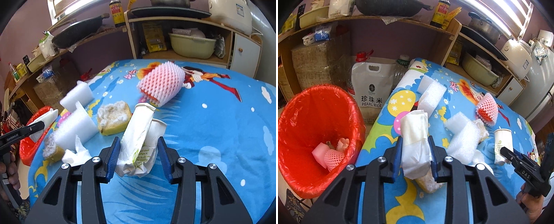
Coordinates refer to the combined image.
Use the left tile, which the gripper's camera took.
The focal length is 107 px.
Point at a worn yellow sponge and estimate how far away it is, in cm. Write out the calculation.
Pixel: (113, 119)
Opposite edges: (110, 103), (118, 133)
Span in pixels = √((118 - 110)² + (133 - 103)²) = 31 px
Real span ≈ 5.6 cm
Distance = focal length · real span / span in pixels = 107 · 5.6 / 31 = 19.3 cm
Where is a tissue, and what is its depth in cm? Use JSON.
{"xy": [76, 155], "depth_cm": 12.9}
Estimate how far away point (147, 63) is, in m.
0.375
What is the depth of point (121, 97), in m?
0.259
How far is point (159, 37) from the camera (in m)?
0.479
